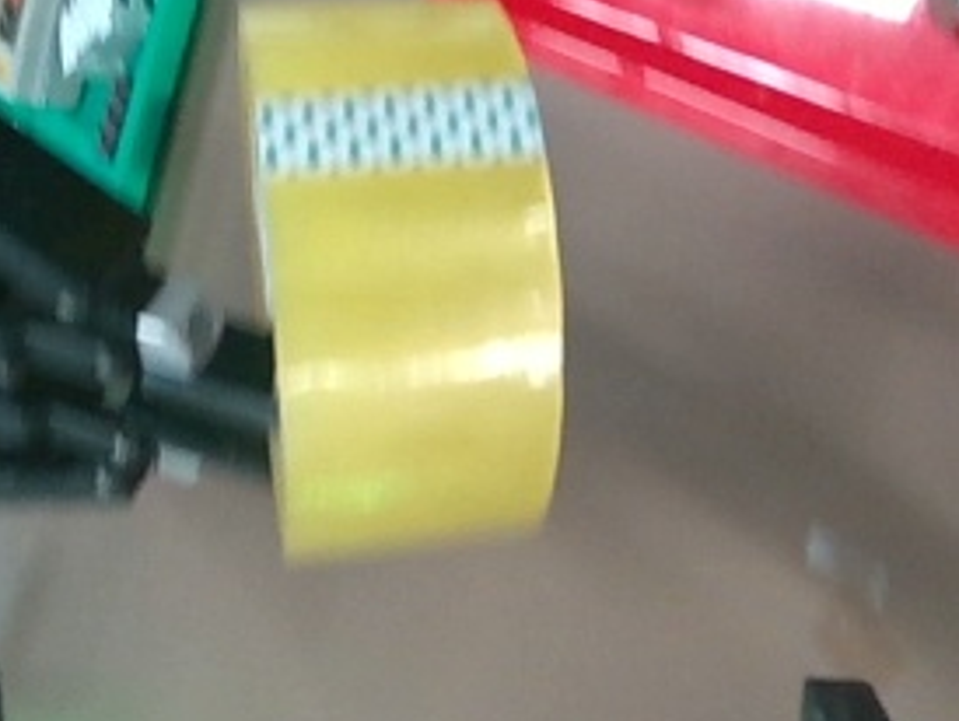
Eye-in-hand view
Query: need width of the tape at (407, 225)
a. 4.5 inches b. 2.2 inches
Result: b. 2.2 inches
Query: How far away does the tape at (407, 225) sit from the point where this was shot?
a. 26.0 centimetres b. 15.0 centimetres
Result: a. 26.0 centimetres
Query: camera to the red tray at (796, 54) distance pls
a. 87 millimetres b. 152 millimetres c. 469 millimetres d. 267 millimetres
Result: c. 469 millimetres
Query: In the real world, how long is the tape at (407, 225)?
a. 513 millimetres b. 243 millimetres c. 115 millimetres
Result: c. 115 millimetres
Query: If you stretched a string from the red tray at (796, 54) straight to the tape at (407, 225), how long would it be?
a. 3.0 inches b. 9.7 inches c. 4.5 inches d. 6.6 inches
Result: b. 9.7 inches
